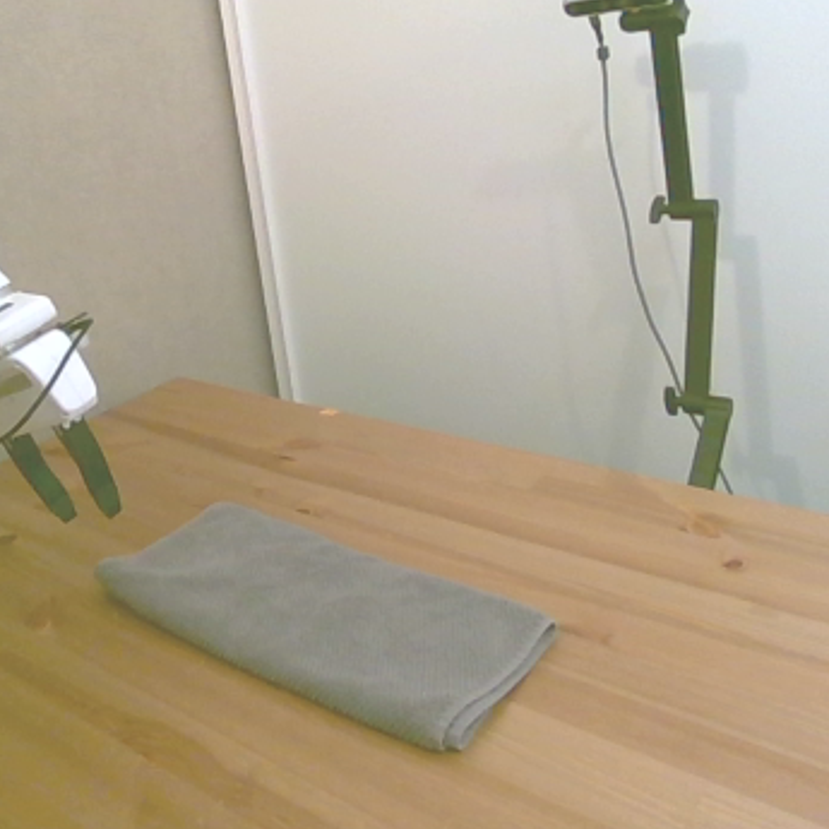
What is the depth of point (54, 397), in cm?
78.8
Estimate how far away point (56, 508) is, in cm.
90.7
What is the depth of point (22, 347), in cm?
79.1
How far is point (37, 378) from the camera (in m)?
0.786
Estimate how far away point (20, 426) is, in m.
0.859
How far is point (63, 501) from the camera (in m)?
0.913
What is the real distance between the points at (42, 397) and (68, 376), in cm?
3.2
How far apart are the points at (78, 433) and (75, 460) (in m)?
0.024
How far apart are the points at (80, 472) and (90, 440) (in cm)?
2.8
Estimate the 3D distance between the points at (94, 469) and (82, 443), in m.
0.027
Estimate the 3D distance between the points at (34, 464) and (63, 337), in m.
0.167
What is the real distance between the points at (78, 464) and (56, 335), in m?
0.119
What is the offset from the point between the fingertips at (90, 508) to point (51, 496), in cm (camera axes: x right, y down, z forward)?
-4.2, -0.6, 2.1
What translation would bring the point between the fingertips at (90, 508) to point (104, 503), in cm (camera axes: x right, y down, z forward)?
2.3, -1.4, -4.1
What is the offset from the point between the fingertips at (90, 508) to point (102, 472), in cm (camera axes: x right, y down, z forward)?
2.0, -4.2, -4.0
